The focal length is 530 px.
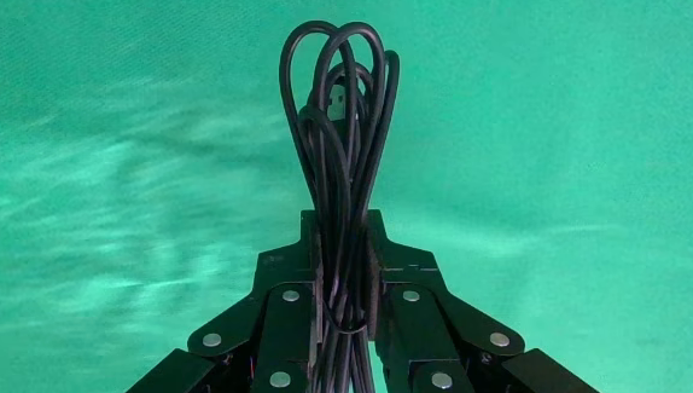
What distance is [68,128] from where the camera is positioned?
0.18 meters

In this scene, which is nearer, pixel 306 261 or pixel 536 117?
pixel 306 261

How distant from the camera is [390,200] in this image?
227 millimetres

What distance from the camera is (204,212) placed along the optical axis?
203mm

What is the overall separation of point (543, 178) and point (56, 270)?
0.21 m

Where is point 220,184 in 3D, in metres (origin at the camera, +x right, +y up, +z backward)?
(-0.049, 0.005, -0.202)

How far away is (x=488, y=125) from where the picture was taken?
233mm

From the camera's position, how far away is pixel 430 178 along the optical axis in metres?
0.23

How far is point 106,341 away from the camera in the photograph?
7.94 inches

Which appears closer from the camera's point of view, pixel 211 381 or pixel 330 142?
pixel 211 381

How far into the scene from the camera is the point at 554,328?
0.879ft

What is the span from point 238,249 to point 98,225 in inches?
2.12

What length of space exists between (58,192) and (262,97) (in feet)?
0.27

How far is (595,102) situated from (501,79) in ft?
0.16

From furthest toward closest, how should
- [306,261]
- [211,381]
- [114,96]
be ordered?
1. [114,96]
2. [306,261]
3. [211,381]

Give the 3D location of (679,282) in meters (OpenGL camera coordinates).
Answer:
(0.175, -0.046, -0.286)

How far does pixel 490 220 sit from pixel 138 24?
0.17m

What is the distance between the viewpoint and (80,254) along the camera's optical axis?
0.632 ft

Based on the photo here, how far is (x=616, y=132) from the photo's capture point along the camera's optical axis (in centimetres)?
25.3

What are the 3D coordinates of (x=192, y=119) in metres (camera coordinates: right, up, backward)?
(-0.057, 0.029, -0.194)

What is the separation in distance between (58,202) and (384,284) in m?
0.14

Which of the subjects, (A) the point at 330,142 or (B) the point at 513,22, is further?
(B) the point at 513,22

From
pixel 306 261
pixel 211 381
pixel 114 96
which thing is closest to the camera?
pixel 211 381
